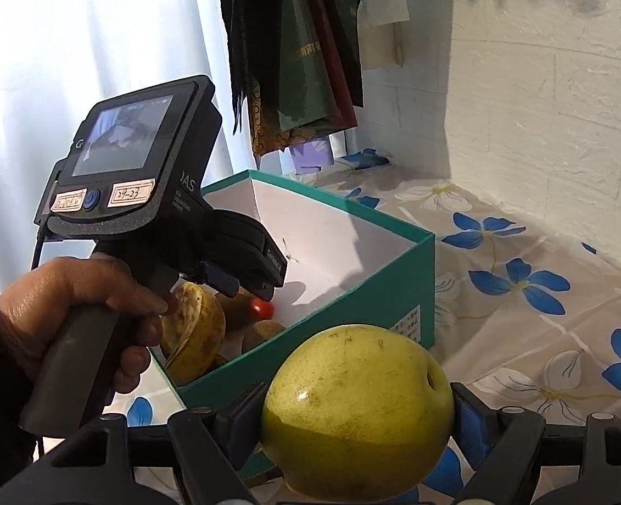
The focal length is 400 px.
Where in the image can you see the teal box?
(378,274)

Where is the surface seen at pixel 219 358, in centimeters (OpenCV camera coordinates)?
(-7.9, 8.9, 34.0)

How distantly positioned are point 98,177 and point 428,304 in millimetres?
249

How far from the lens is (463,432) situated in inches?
4.05

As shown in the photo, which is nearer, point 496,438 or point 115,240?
point 496,438

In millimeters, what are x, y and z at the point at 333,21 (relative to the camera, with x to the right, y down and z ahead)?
(20, -276, 433)

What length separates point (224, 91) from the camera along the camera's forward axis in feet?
2.186

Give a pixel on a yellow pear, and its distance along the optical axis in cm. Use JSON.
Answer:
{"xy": [357, 411], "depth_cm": 9.8}

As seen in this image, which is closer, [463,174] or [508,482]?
[508,482]

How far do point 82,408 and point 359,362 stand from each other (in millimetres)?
122

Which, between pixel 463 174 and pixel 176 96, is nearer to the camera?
pixel 176 96

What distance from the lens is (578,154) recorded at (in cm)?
38.7

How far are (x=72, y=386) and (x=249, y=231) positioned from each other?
12.6cm

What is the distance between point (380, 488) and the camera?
0.318 ft

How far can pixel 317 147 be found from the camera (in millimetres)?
548

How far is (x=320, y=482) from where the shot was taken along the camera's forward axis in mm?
99

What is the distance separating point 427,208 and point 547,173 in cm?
17.6

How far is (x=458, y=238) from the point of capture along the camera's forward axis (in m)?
0.480

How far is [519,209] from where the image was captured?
19.69 inches
